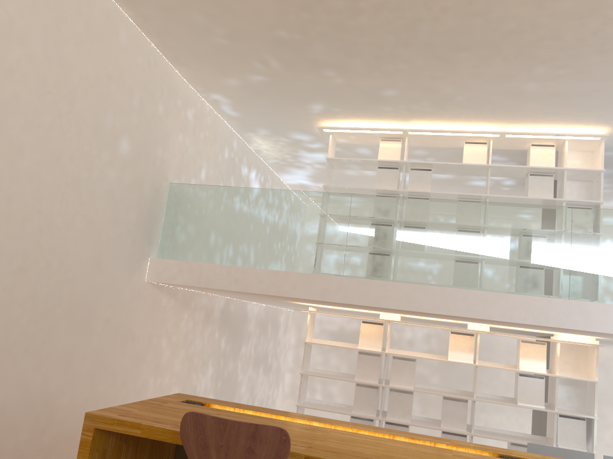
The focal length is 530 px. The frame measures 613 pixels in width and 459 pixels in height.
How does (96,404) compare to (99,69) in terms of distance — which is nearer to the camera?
(99,69)

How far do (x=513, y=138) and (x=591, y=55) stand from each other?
158cm

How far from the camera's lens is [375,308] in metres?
4.75

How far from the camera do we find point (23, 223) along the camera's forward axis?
348 centimetres

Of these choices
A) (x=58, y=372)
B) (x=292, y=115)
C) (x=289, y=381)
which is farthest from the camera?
(x=289, y=381)

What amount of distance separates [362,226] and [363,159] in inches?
56.3

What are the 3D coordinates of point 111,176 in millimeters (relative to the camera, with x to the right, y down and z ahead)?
(-1594, -433, 4342)

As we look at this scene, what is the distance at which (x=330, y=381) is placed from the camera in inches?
379

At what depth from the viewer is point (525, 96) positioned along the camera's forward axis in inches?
190

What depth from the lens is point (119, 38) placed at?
14.1ft

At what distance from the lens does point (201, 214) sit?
5.08 m

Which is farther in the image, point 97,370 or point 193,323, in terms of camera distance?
point 193,323

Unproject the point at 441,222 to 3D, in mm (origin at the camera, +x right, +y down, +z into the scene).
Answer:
(1154, -64, 4539)

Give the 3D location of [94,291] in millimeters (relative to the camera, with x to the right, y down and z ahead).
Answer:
(-1695, 500, 4240)

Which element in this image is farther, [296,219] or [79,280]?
[296,219]

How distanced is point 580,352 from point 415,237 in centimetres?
230

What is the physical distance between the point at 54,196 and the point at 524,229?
11.9 feet

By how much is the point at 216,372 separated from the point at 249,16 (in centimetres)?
438

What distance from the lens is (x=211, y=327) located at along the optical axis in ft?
21.3

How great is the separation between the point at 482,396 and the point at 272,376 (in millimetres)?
4417

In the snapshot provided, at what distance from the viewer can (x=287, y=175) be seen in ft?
27.7

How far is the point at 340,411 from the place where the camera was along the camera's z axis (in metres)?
5.49

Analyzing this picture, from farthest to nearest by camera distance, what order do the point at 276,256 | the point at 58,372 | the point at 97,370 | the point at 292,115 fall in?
the point at 292,115
the point at 276,256
the point at 97,370
the point at 58,372
